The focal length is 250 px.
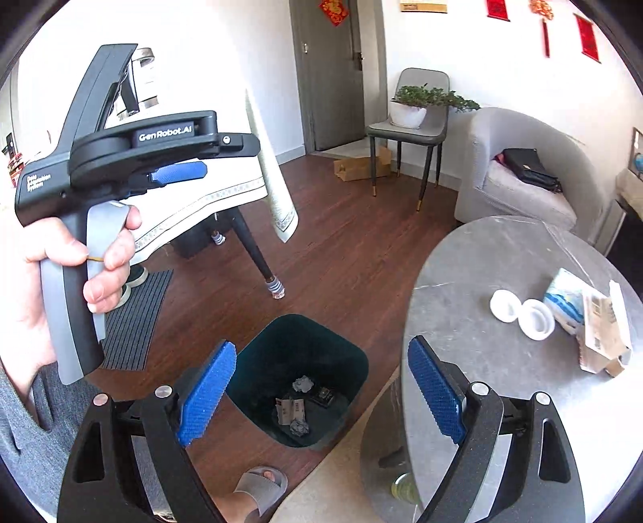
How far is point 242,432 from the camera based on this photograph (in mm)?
550

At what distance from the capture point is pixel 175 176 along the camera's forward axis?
0.622 feet

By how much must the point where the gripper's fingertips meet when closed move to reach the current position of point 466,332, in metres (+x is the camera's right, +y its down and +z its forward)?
(0.116, 0.013, 0.040)

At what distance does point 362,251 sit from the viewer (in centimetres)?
107.1

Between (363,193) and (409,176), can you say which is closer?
(363,193)

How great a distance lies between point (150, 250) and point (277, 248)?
738 millimetres

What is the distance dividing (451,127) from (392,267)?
1073mm

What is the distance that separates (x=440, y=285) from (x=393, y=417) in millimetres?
388

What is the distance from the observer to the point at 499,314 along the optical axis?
17.4 centimetres

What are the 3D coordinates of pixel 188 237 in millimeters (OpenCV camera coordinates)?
(-655, -163, 1086)

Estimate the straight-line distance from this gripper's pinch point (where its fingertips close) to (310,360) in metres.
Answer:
0.50

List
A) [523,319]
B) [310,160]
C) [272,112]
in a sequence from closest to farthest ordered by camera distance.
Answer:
[523,319]
[272,112]
[310,160]

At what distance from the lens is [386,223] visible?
3.983ft

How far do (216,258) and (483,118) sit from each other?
4.787 ft

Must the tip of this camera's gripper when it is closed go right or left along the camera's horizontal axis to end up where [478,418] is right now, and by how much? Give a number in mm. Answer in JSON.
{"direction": "right", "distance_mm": 47}

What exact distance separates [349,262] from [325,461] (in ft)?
2.47

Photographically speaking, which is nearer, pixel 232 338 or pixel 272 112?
pixel 232 338

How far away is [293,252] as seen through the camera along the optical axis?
43.32 inches

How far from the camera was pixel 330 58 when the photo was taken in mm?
1736

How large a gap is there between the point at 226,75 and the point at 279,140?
0.80 m

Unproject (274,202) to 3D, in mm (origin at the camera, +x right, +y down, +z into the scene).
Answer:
(-117, -172, 597)

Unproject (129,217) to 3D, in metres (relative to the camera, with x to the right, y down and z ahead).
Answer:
(-0.126, -0.035, 0.124)

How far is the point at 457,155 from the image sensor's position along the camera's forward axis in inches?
51.77

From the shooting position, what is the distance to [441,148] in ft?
4.24

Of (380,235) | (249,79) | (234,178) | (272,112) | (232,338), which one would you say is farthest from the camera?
(272,112)

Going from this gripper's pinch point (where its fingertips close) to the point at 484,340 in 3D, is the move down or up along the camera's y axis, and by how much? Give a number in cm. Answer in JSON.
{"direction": "down", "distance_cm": 1.9}

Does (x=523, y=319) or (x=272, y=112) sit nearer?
(x=523, y=319)
